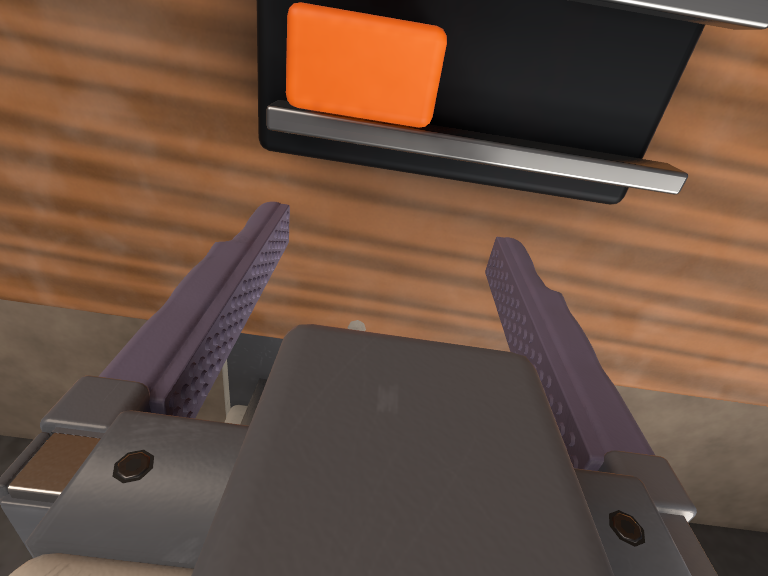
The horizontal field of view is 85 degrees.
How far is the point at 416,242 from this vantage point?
0.877 ft

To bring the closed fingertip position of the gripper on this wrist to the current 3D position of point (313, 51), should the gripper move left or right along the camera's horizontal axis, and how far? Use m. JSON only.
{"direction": "left", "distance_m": 0.025}

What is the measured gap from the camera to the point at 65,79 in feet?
0.739

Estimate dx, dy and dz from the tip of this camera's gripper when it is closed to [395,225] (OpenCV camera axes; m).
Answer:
(0.004, -0.020, 0.094)

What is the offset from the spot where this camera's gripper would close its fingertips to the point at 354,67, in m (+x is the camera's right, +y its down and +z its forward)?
(-0.012, -0.050, -0.036)

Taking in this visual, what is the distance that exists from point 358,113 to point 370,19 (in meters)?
0.027

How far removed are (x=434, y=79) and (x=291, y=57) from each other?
4.6 cm

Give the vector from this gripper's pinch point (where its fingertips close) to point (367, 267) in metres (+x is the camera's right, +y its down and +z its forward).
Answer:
(-0.014, 0.006, 0.111)

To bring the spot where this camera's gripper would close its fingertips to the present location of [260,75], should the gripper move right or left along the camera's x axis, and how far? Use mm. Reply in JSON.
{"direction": "left", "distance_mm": 56}

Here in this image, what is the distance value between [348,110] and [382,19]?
0.028m

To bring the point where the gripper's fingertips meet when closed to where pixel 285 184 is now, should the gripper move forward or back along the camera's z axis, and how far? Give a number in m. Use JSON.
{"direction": "forward", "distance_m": 0.083}

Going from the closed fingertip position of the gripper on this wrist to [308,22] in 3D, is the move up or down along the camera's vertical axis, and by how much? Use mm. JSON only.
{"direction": "up", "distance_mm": 61}

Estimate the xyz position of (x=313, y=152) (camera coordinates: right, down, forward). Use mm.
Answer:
(-33, -64, 196)

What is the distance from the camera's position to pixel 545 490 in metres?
0.036

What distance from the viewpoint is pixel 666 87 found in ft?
0.575

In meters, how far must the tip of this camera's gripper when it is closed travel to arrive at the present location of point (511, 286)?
0.053

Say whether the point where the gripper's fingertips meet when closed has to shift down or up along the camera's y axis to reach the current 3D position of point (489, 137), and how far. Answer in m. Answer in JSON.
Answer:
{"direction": "up", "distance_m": 0.045}

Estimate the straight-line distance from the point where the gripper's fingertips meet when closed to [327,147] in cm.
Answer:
6.0

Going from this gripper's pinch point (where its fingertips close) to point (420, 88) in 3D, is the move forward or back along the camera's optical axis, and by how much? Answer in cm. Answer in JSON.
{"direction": "back", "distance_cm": 3.3}

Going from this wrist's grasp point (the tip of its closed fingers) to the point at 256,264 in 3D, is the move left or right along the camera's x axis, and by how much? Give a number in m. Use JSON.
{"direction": "left", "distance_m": 0.041}
